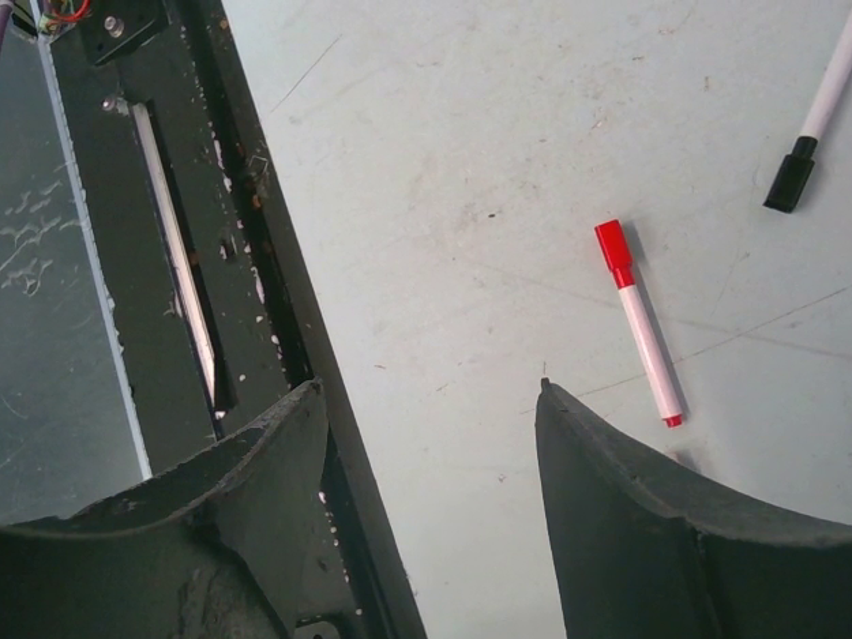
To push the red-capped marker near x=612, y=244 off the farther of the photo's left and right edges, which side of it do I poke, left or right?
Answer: Right.
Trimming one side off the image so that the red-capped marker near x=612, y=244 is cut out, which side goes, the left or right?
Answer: Right.
